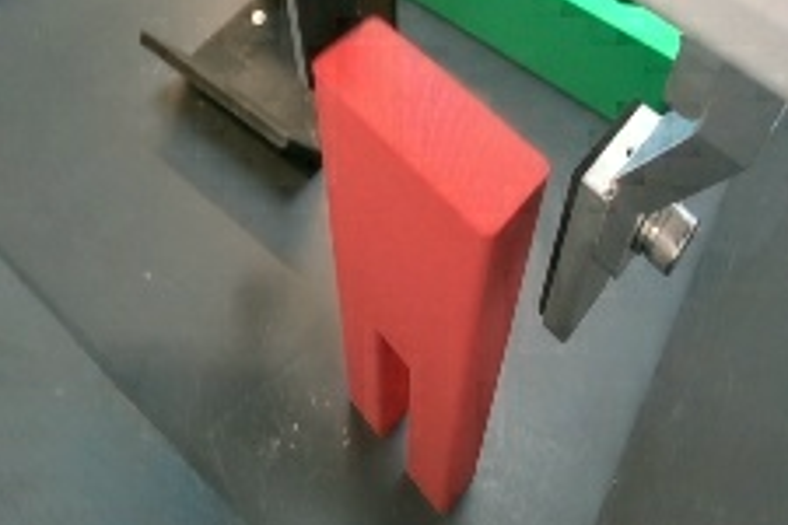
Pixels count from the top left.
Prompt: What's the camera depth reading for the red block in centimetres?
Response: 12.9 centimetres

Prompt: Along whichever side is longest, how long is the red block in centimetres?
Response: 14.1 centimetres

